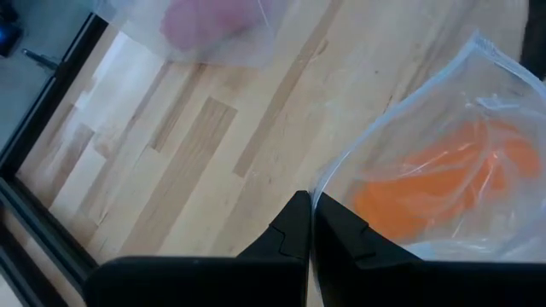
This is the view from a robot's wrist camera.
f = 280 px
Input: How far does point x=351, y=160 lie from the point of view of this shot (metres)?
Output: Roughly 0.253 m from the viewpoint.
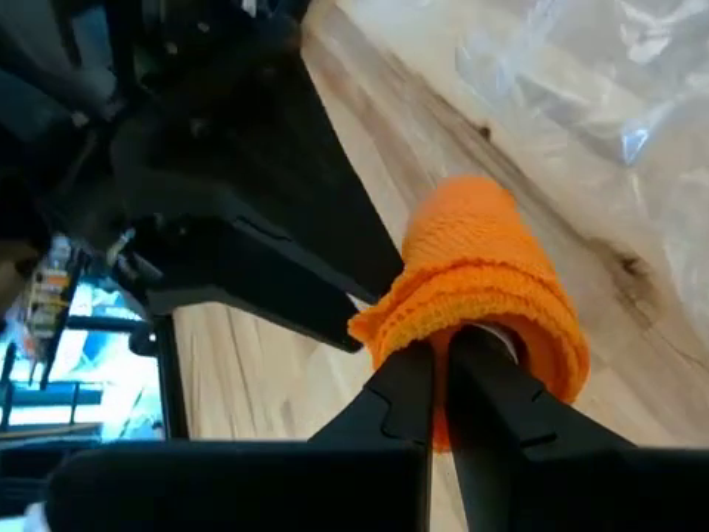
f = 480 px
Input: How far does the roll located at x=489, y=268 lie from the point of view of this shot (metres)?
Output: Roughly 0.098 m from the viewpoint.
